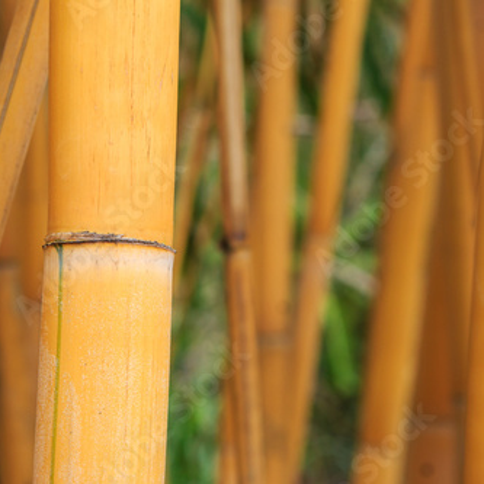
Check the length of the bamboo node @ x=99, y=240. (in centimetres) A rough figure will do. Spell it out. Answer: Five centimetres
